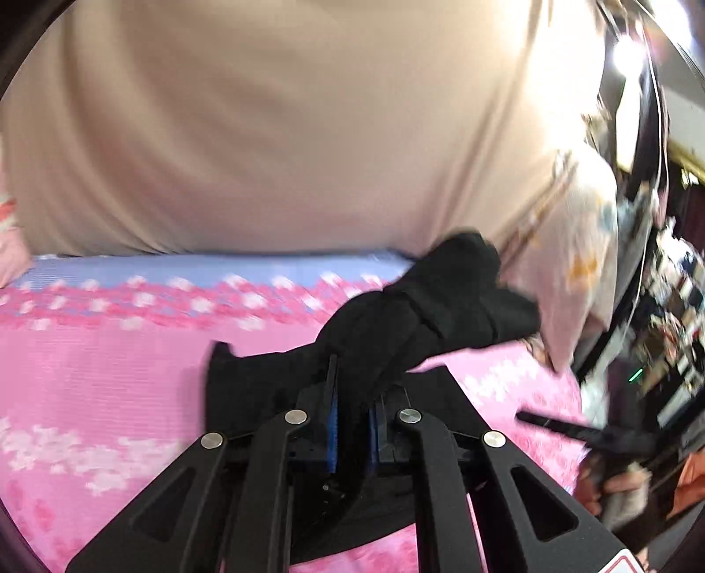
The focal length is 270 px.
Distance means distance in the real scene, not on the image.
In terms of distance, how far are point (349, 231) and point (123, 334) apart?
1.567 ft

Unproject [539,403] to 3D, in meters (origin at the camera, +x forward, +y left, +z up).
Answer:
(0.403, -0.360, -0.208)

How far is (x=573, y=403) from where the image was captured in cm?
42.5

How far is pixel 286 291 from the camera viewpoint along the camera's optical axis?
0.49 meters

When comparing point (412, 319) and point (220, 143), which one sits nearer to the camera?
point (412, 319)

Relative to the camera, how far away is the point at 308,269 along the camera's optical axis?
0.56 m

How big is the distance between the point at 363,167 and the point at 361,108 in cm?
11.4

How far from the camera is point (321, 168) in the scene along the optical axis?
16.75 inches

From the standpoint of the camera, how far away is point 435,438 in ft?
0.20

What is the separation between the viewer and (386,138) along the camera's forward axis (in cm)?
42.0

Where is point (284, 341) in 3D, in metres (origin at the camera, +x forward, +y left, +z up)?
(0.384, 0.098, -0.068)

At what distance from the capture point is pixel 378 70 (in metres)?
0.32

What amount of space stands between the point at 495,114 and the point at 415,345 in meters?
0.61

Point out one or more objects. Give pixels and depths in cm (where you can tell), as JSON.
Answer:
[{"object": "bright lamp", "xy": [628, 55]}, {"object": "pink floral sheet", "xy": [109, 375]}, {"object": "beige curtain", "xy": [287, 132], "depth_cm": 35.5}, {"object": "pale printed pillow", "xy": [581, 264], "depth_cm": 50.3}]

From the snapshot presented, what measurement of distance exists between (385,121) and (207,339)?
1.455 ft

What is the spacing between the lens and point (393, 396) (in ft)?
0.28

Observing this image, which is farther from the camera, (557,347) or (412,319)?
(557,347)

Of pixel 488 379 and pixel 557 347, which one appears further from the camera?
pixel 557 347
